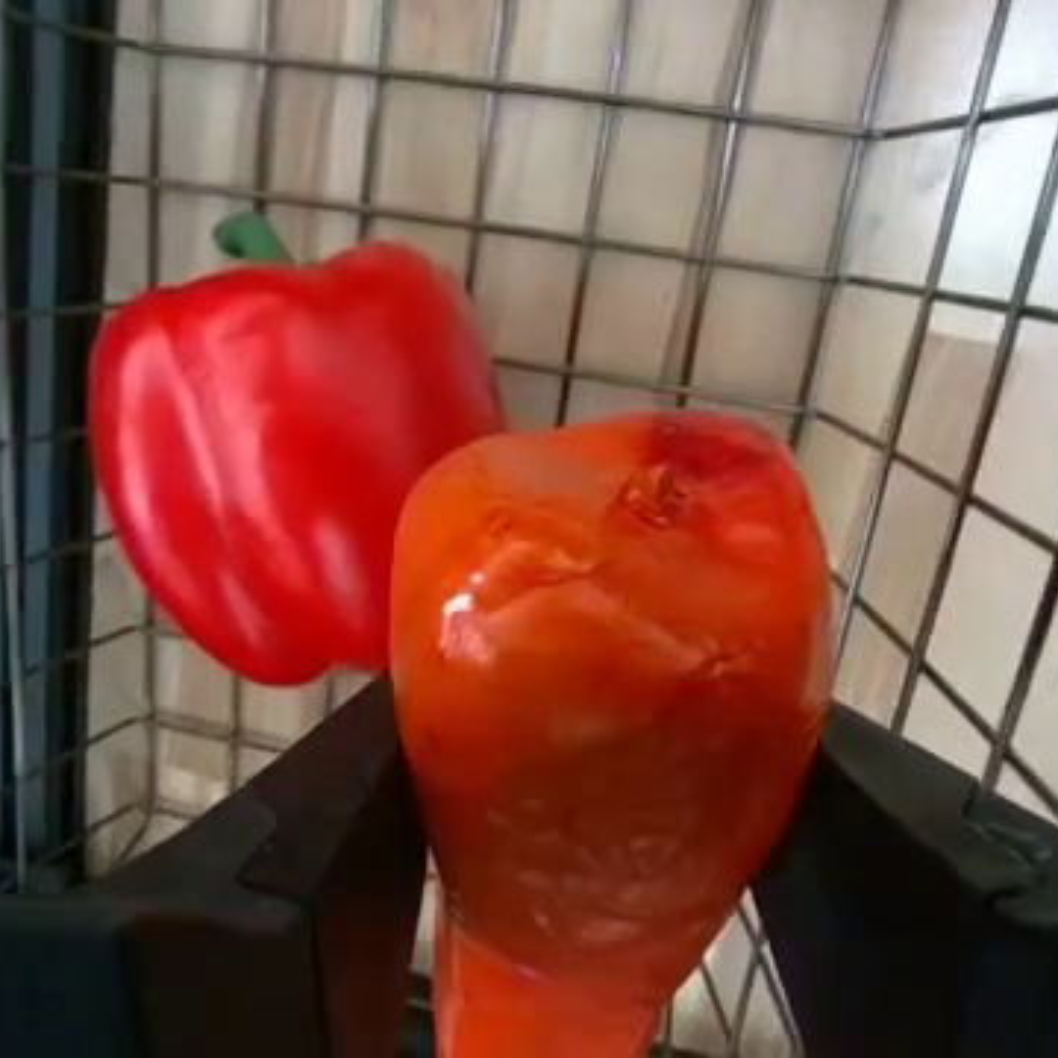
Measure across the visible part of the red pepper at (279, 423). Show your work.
Physical size ≈ 7.6 cm
Opposite edges: (181, 625), (367, 245)
Size in pixels = √((367 − 181)² + (625 − 245)²) = 423 px
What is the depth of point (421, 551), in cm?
7.8
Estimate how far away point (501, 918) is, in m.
0.088
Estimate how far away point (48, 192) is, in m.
0.207
